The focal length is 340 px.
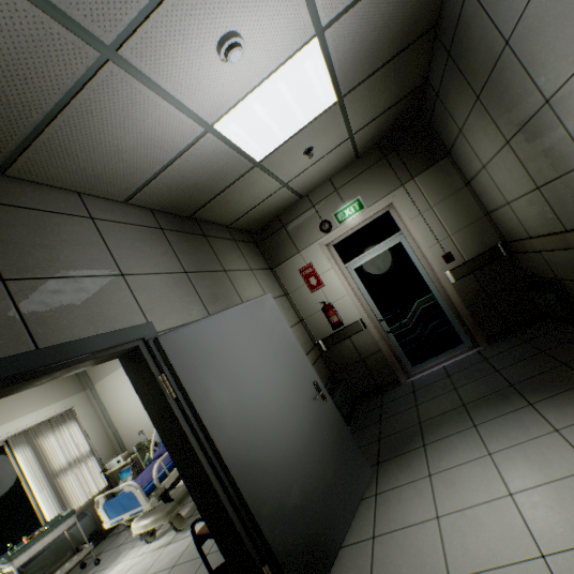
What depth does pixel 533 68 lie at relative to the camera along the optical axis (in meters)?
2.31

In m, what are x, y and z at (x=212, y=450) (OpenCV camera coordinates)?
(-0.49, 1.08, 2.21)

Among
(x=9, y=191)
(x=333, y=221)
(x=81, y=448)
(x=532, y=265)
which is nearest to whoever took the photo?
(x=9, y=191)

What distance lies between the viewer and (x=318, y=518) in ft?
8.25

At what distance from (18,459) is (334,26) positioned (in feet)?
23.9

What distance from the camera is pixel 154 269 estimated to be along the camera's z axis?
2843mm

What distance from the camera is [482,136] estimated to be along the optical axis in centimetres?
354

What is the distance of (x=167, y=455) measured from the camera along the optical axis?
5.07 metres

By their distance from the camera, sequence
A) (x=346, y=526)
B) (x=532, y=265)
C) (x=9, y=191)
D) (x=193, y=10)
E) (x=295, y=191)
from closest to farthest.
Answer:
(x=193, y=10)
(x=9, y=191)
(x=346, y=526)
(x=532, y=265)
(x=295, y=191)

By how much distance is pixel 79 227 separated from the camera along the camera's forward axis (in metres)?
2.35

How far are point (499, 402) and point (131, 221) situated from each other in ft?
12.5

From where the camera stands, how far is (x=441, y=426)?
348cm

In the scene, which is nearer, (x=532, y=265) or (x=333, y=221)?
(x=532, y=265)

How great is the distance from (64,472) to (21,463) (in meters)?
0.75

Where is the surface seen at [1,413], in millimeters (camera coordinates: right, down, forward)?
(-4855, 2162, 5646)

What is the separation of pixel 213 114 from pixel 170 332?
1.62 meters

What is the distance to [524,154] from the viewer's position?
3.01m

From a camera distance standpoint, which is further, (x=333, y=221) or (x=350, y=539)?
(x=333, y=221)

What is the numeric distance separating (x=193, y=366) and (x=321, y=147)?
3.02m

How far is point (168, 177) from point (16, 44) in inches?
59.3

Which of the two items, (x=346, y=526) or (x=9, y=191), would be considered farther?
(x=346, y=526)

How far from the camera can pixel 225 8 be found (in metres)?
1.85

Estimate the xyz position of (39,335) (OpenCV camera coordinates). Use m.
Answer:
(-1.25, 0.25, 1.69)
